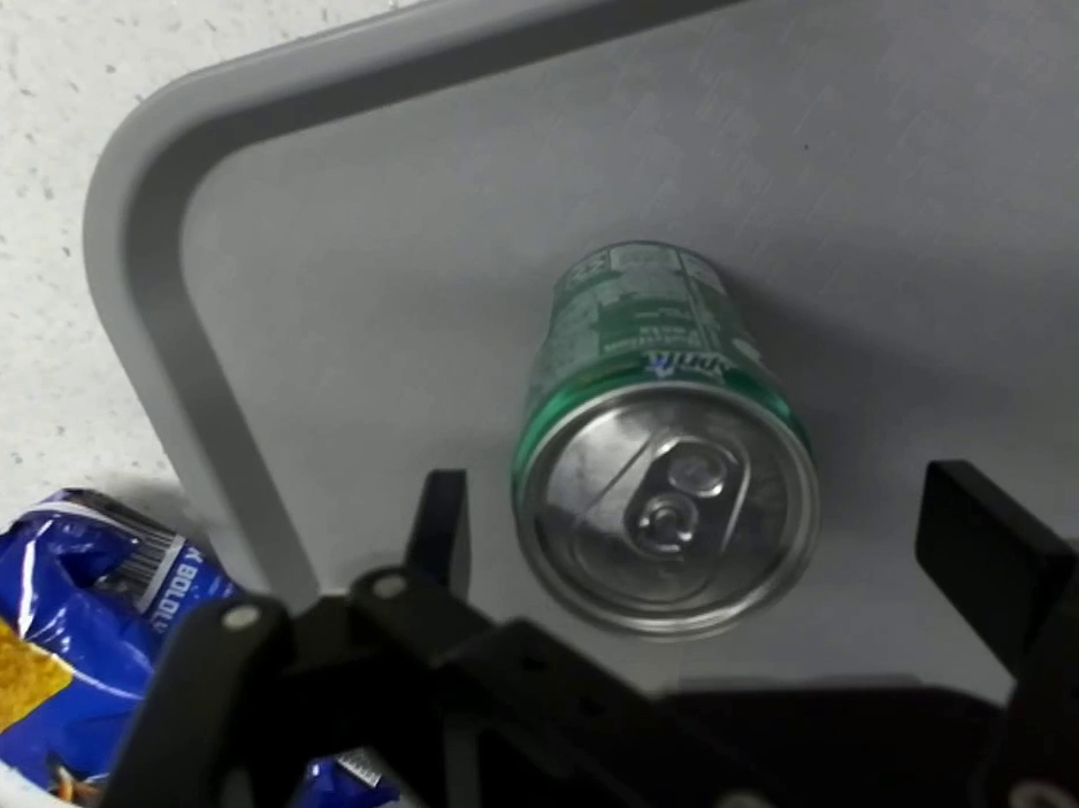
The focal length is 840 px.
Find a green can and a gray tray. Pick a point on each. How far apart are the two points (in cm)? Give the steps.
Green can: at (664, 469), depth ≈ 14.6 cm
Gray tray: at (961, 174), depth ≈ 22.3 cm
Difference across the image ≈ 11.6 cm
Depth difference = 22.3 - 14.6 = 7.7 cm
Distance = √(difference across the image² + depth difference²) = √(11.6² + 7.7²) = 13.9 cm
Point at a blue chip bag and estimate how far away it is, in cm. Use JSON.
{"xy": [36, 616], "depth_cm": 24.0}
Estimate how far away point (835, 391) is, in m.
0.250
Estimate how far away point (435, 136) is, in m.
0.225
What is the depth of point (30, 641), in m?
0.241
